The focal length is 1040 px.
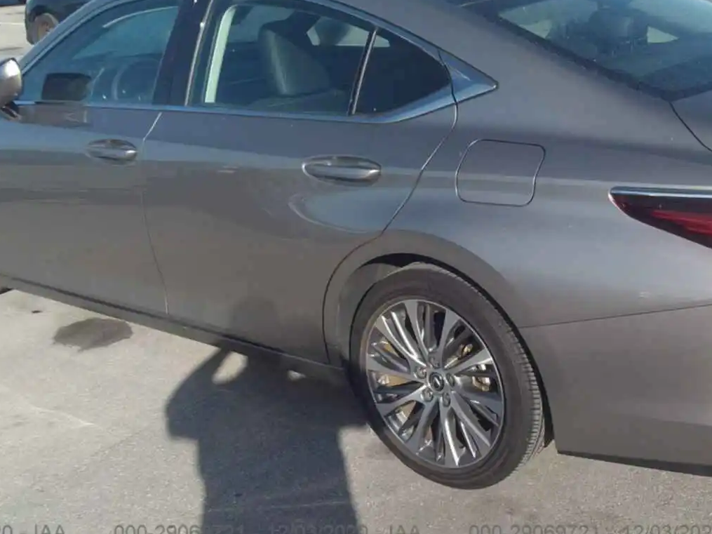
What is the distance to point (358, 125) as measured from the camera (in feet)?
11.4

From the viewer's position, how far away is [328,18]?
3.69 meters

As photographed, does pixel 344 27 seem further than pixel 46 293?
No

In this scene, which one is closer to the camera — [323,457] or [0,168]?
[323,457]

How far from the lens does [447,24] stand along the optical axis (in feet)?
11.0

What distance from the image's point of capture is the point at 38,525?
359cm

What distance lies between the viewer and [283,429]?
4.02 metres

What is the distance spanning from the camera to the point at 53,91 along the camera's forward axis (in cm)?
456

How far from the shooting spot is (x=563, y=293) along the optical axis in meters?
2.90

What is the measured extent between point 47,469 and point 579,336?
6.92 ft

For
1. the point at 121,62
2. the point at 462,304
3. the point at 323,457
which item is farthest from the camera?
the point at 121,62

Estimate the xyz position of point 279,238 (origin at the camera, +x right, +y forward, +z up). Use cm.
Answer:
(-26, 367, 10)

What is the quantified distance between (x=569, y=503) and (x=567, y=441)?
0.35 meters

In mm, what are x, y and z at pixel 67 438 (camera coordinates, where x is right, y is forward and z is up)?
(-1111, 4162, -665)

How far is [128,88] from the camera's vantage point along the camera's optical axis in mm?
4345

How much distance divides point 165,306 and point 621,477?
75.9 inches

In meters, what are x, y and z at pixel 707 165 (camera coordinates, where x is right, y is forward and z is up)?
(0.94, 2.73, 0.27)

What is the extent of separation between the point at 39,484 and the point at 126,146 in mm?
1317

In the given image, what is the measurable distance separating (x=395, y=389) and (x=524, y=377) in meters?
0.59

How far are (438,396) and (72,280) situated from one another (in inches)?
79.0

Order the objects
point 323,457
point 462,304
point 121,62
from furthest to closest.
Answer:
1. point 121,62
2. point 323,457
3. point 462,304

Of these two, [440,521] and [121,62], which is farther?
[121,62]

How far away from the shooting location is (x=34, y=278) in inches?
194
